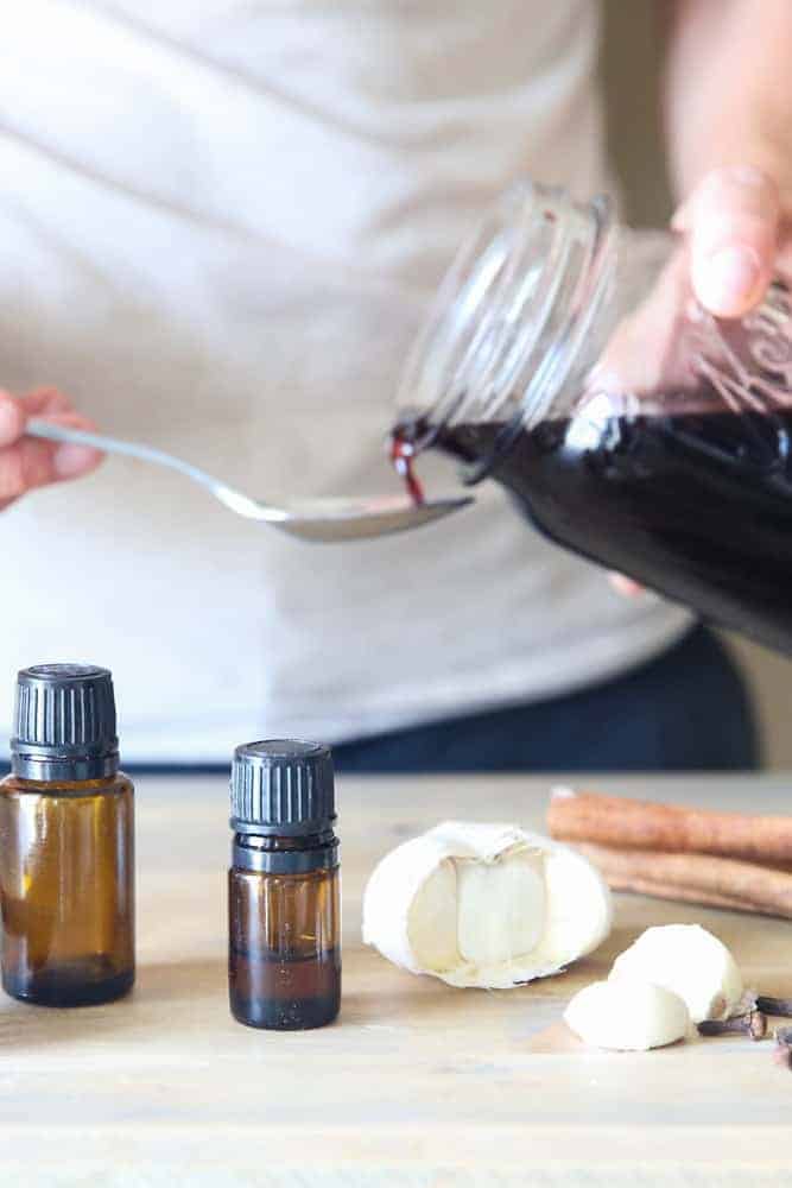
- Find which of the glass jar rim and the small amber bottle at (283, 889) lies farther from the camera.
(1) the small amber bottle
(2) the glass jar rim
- 2
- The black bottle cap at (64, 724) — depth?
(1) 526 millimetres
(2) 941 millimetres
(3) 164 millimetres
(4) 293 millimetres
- 1
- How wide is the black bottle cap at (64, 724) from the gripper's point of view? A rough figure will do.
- 20 millimetres
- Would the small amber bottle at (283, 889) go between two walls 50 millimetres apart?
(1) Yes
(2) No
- 1
